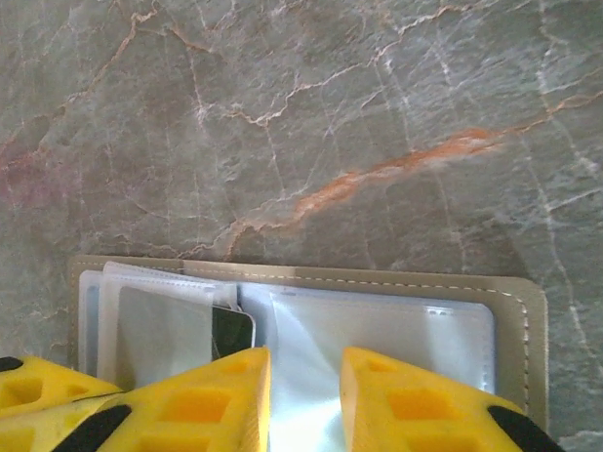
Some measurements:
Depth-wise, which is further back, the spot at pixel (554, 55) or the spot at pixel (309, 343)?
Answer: the spot at pixel (309, 343)
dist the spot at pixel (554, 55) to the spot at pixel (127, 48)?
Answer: Roughly 5.6 inches in a straight line.
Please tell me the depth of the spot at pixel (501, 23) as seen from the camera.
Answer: 3.2 inches or so.
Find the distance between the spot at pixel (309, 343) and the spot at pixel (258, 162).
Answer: About 2.1 inches.
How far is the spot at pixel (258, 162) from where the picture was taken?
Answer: Looks like 4.5 inches.
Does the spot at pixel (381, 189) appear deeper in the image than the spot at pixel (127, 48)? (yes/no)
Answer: No
